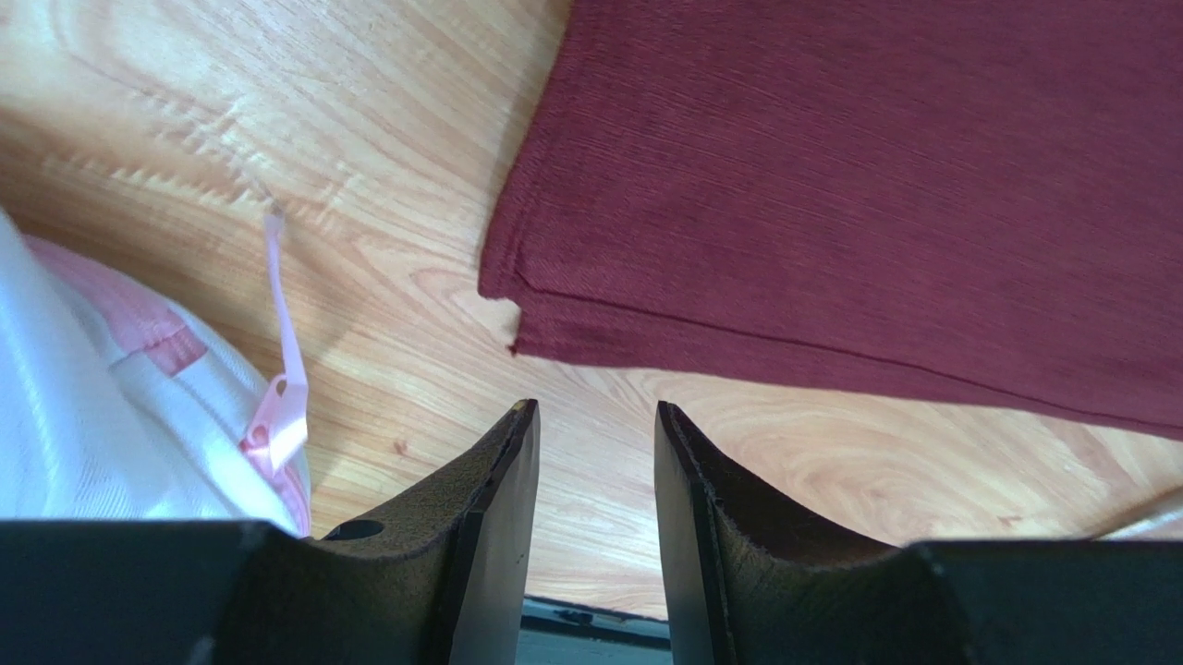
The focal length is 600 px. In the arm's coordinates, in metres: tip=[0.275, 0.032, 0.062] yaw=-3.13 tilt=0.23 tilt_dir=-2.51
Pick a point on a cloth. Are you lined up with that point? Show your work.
Cloth: at (844, 192)
Where the gripper would land: (565, 283)
Offset right in the picture ~ 0.086 m
Offset up in the picture ~ 0.024 m
Picture right, in the arm's axes = (cos(yaw), sin(yaw)) = (cos(-3.13), sin(-3.13)) = (-1.000, -0.012)
Picture up, in the arm's axes = (-sin(yaw), cos(yaw)) = (0.012, -1.000)
Move = offset right * picture right + offset up * picture up = 0.086 * (-1.000, -0.012) + 0.024 * (0.012, -1.000) = (-0.086, -0.025) m
Target = tip + move = (0.275, 0.032) + (-0.086, -0.025) = (0.189, 0.007) m
Distance to move = sqrt((-0.086)**2 + (-0.025)**2) = 0.090 m
Lined up (within 0.02 m)? 0.090 >= 0.02, so no
